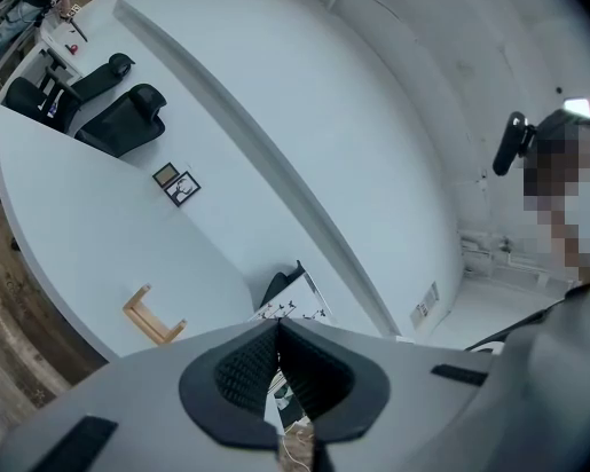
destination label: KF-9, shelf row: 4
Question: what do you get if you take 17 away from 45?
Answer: 45 minus 17 is 28.

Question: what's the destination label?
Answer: the destination label is KF-9.

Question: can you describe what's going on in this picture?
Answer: it's a wide, tilted view of a room with pale walls, a big light-coloured table and some black office chairs. a light wooden piece with two raised ends sits on the table, and there are a couple of small dark-framed items further along. part of a gripper fills the bottom of the view, and someone with a blurred-out face is at the right edge.

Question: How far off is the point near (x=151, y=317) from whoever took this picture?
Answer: 8.6 in.

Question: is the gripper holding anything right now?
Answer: nothing that i can see

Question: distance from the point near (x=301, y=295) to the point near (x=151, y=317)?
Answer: 10.2 in.

